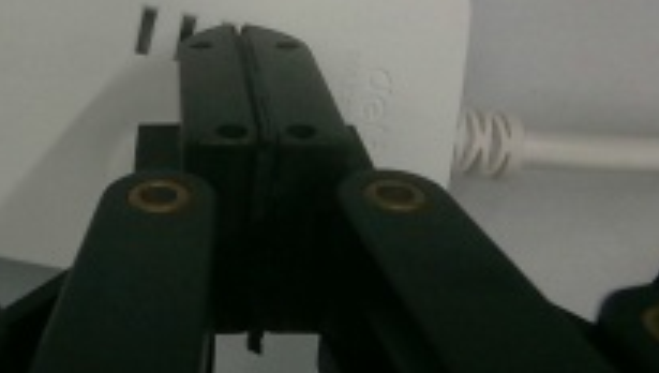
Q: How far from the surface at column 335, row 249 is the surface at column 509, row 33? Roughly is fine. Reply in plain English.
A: ~9 centimetres
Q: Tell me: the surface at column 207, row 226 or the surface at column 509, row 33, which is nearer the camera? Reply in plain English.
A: The nearer one is the surface at column 207, row 226.
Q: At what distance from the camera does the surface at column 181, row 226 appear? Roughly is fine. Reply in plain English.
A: I'd estimate 7 centimetres.
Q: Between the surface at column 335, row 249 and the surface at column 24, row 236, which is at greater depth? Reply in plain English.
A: The more distant is the surface at column 24, row 236.
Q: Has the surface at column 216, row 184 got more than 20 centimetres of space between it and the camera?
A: No
